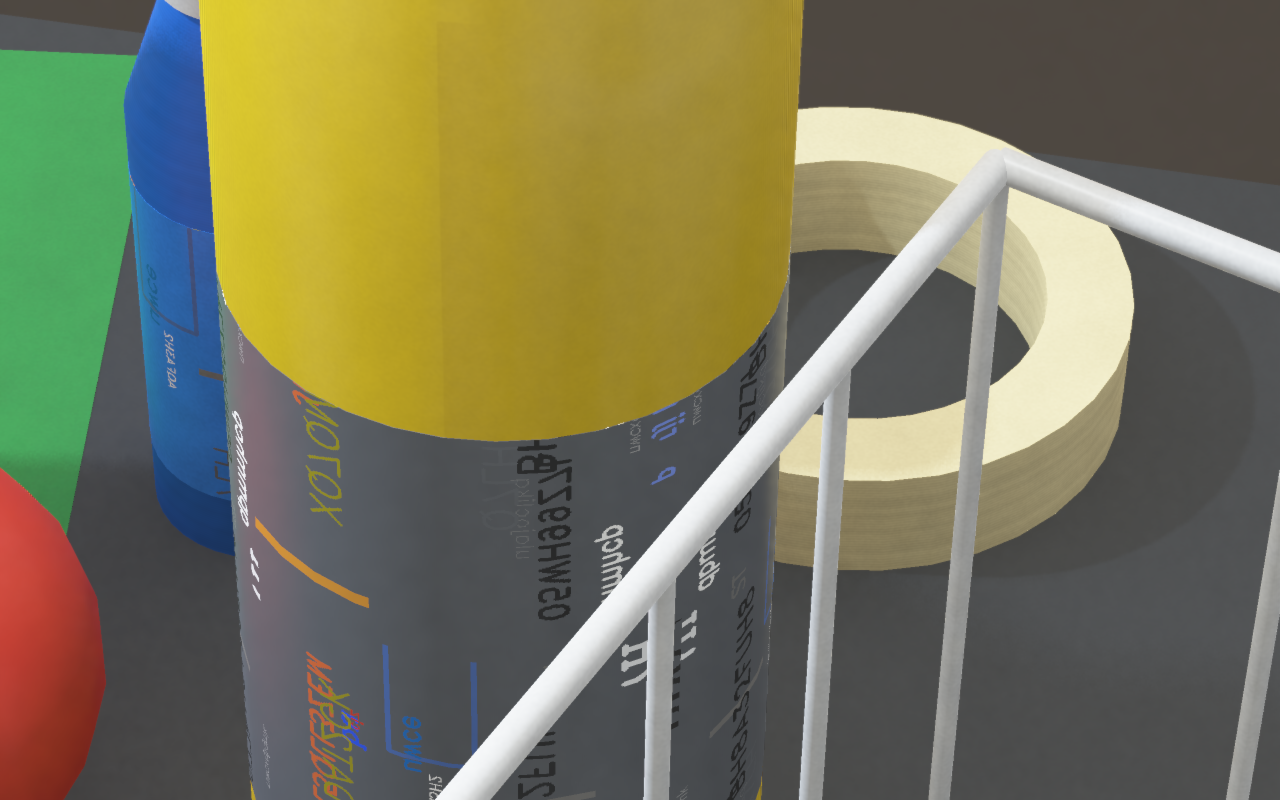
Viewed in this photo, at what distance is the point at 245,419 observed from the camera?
0.671 meters

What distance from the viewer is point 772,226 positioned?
647 mm

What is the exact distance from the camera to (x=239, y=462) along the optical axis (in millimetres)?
682

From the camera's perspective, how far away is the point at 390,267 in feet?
2.038

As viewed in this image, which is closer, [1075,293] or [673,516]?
[673,516]

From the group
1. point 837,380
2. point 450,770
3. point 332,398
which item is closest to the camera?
point 837,380

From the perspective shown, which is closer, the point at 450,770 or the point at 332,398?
the point at 332,398

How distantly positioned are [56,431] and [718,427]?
24.0cm

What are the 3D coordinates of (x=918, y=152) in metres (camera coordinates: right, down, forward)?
(0.057, -0.050, 0.893)

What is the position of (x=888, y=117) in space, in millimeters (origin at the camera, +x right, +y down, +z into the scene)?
(51, -58, 901)

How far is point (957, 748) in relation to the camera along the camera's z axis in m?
0.807

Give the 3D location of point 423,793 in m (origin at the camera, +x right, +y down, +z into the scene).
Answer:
(-0.034, 0.062, 0.697)

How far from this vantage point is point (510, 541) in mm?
655

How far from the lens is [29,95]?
3.080 ft

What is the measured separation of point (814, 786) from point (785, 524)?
188 millimetres

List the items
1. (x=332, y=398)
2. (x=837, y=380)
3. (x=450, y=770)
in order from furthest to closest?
(x=450, y=770) > (x=332, y=398) > (x=837, y=380)

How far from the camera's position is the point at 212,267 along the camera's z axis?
0.789m

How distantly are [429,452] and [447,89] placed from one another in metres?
0.069

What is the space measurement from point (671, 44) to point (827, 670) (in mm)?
96

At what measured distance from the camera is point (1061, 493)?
850mm

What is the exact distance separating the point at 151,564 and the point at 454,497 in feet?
0.658

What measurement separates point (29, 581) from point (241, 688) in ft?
0.266
